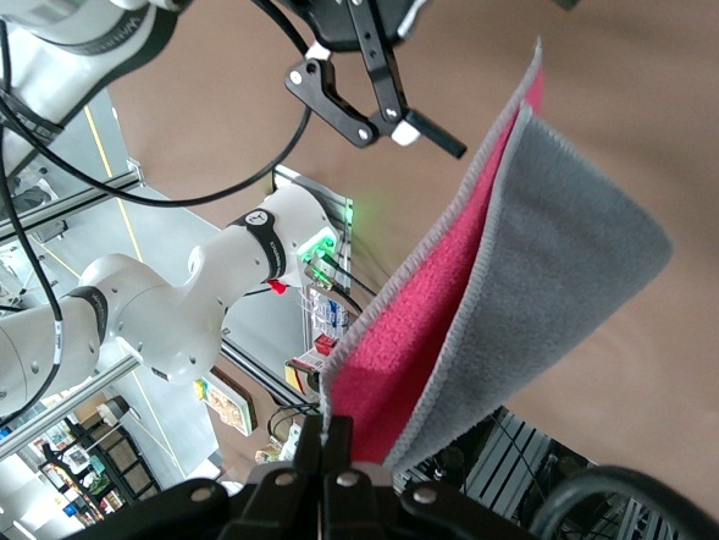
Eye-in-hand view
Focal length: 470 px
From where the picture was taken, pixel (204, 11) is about 80.1 centimetres away.
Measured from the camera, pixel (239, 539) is 8.9 centimetres away.
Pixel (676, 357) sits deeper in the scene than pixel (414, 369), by 39.6 centimetres.
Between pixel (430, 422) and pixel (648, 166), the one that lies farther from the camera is pixel (648, 166).
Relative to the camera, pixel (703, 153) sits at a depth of 45.3 centimetres.
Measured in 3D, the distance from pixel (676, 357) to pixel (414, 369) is 54.7 centimetres.
